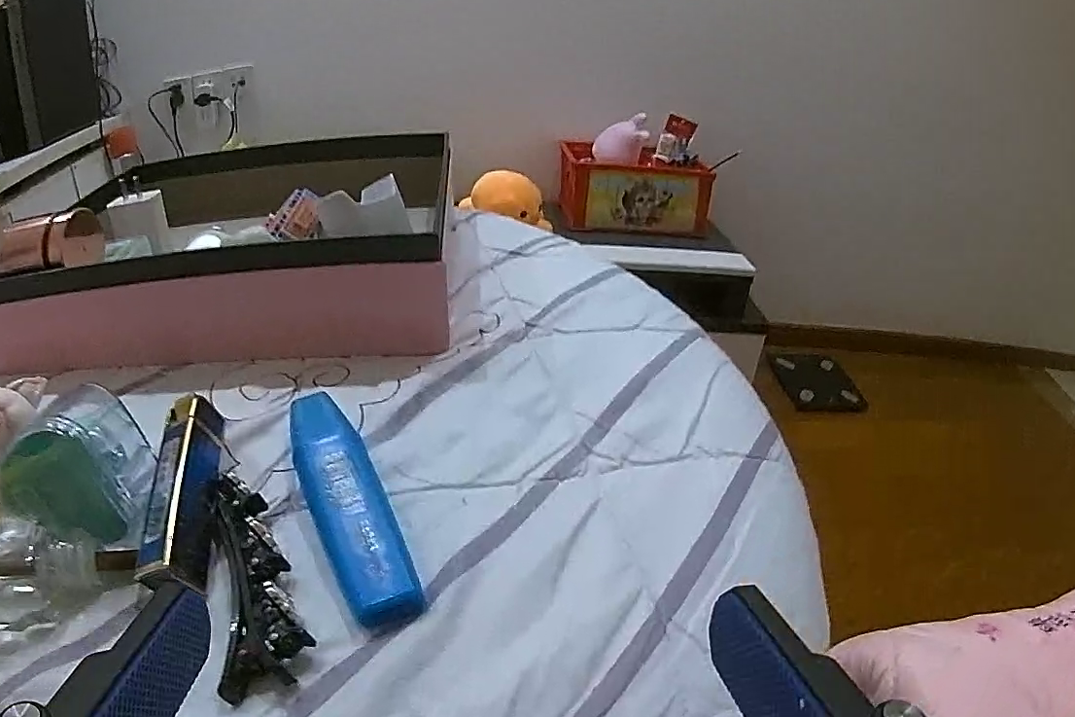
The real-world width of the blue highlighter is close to 2.4cm.
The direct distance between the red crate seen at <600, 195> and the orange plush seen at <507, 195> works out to 21.6cm.
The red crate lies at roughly 117.3cm from the camera.
